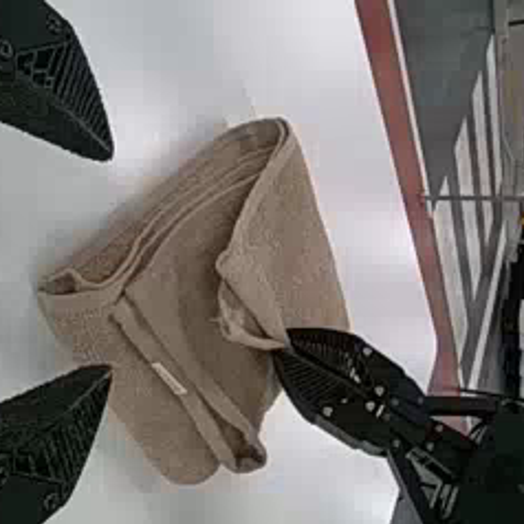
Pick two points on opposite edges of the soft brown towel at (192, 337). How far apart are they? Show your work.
Real size ≈ 19.3 cm
Endpoints: (112, 398), (325, 238)
Size in pixels = sqrt((325 - 112)^2 + (398 - 238)^2) = 266 px
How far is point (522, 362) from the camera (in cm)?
831.0
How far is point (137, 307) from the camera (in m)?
0.268
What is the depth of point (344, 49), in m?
0.512
